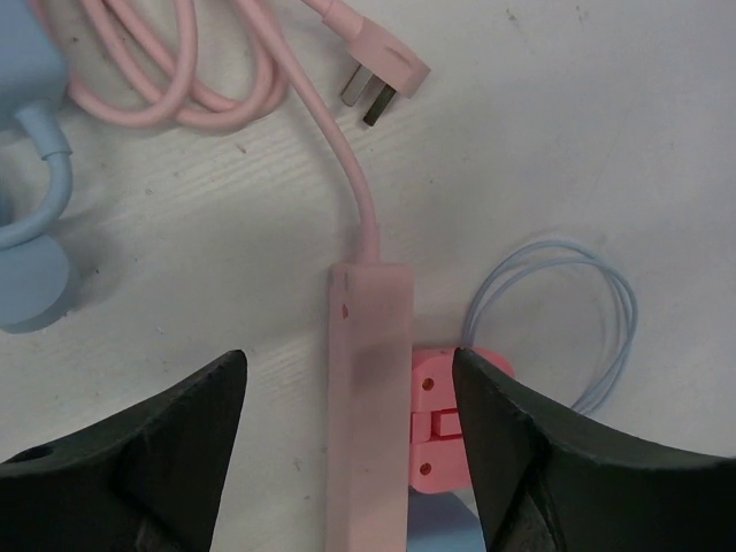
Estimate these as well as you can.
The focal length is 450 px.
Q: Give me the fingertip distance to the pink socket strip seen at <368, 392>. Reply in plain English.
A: The straight-line distance between the gripper tips and the pink socket strip seen at <368, 392> is 0.041 m.
